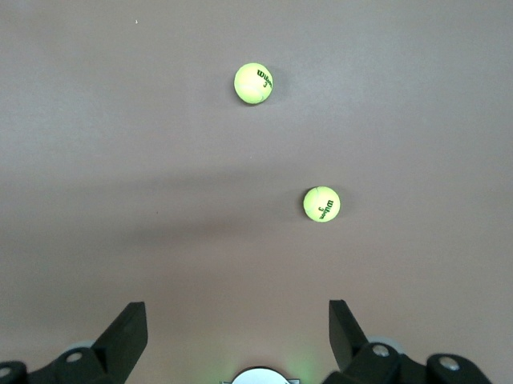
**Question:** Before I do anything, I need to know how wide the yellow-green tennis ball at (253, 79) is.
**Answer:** ~6.7cm.

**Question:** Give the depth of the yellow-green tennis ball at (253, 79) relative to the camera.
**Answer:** ~52.1cm.

